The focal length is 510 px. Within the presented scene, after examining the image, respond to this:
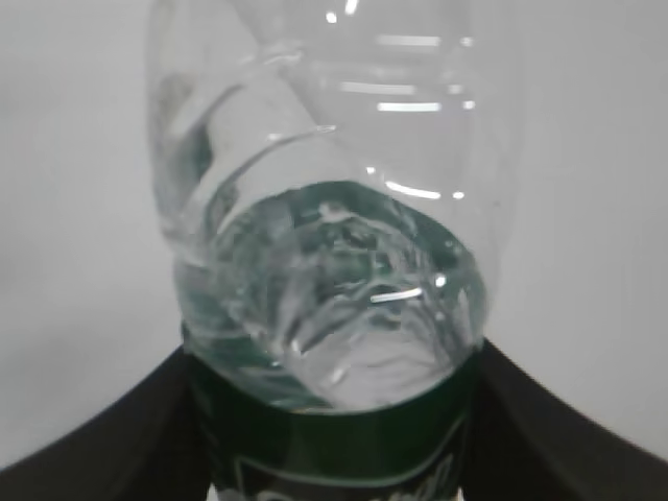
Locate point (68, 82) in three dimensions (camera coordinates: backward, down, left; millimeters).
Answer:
(-326, -94, 169)

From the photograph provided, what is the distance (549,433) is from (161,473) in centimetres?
5.6

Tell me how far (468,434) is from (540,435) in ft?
0.090

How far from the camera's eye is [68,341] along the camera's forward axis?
0.766 feet

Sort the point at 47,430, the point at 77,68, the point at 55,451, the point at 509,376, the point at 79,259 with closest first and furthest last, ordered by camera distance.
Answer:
the point at 55,451, the point at 509,376, the point at 47,430, the point at 79,259, the point at 77,68

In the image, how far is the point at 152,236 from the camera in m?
0.307

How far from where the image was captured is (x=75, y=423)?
216 millimetres

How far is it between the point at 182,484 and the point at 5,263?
0.194 m

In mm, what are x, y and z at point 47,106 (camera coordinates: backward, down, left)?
(-302, -73, 169)

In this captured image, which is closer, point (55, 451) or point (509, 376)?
point (55, 451)

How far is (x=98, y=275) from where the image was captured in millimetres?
265

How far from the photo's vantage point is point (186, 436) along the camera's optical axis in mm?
86

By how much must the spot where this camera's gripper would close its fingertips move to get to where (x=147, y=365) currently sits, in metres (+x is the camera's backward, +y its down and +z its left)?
(-0.135, 0.041, 0.093)

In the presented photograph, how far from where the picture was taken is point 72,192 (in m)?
0.282

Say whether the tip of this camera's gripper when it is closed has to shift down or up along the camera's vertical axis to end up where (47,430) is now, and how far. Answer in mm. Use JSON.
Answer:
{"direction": "down", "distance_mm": 54}

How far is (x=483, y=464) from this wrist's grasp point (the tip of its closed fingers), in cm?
4.4

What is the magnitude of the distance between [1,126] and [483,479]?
0.288 m

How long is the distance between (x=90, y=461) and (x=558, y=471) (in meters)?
0.060

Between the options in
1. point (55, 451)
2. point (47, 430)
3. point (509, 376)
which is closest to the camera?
point (55, 451)

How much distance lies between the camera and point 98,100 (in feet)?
1.106

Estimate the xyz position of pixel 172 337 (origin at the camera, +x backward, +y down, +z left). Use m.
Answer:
(-0.277, 0.057, 0.088)

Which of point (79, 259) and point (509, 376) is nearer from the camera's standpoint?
point (509, 376)

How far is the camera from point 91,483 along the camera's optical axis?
62 mm

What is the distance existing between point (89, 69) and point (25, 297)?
0.184m

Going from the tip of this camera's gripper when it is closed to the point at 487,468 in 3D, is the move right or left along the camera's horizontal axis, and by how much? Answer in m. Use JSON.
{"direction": "right", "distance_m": 0.027}

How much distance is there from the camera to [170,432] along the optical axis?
3.10 inches

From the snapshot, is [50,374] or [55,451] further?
[50,374]
